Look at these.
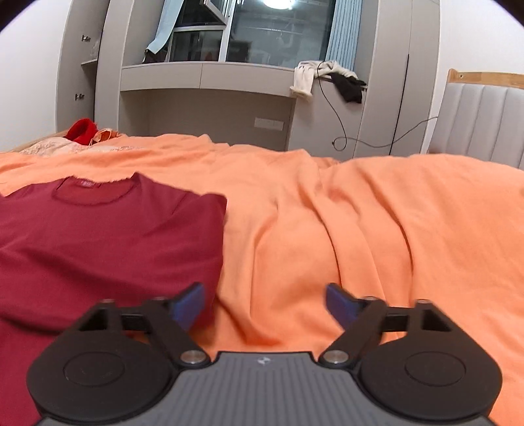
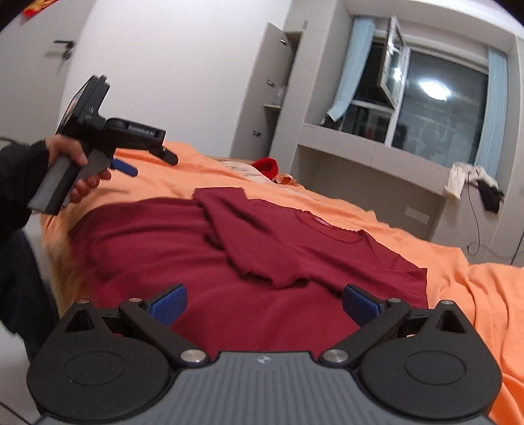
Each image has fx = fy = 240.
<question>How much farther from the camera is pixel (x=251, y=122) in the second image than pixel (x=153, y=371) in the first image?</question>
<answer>2.27 m</answer>
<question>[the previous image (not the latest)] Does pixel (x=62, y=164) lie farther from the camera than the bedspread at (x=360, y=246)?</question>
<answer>yep</answer>
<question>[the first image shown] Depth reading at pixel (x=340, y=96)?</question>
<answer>1.42 m</answer>
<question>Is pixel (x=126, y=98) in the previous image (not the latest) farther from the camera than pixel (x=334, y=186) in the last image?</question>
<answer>nope</answer>
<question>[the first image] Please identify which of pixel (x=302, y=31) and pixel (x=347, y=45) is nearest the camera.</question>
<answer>pixel (x=347, y=45)</answer>
